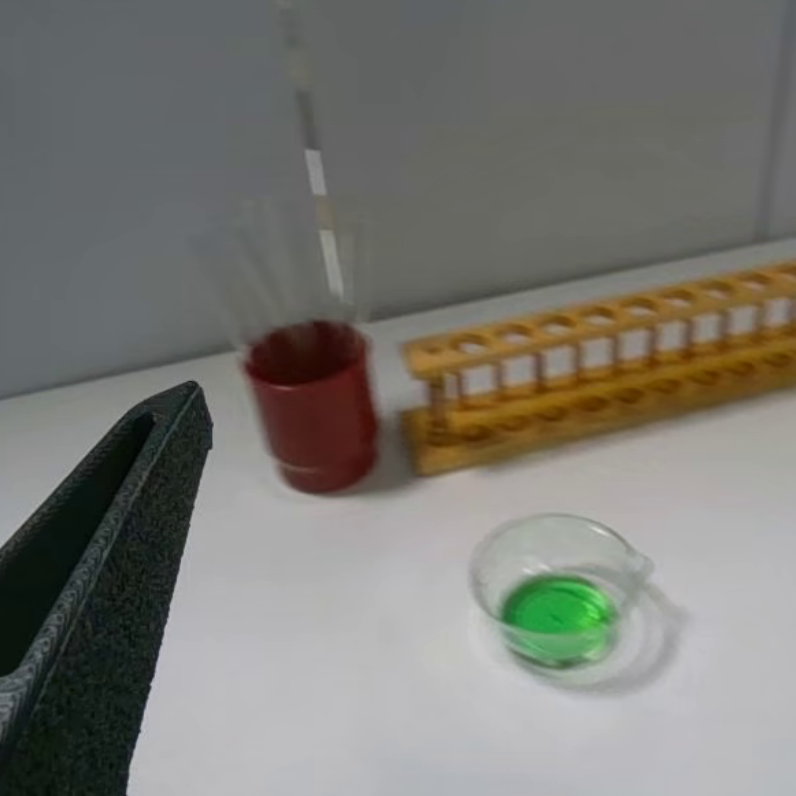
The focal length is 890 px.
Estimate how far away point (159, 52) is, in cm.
59.8
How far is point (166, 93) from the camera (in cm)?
61.5
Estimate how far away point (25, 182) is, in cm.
62.4
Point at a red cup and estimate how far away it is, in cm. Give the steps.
Pixel: (308, 358)
Edge pixels: (296, 325), (346, 486)
Span in the image = √((346 - 296)² + (486 - 325)²) = 169 px
Physical span ≈ 10.8 cm
Distance = focal length × physical span / span in the image = 890 × 10.8 / 169 = 56.9 cm
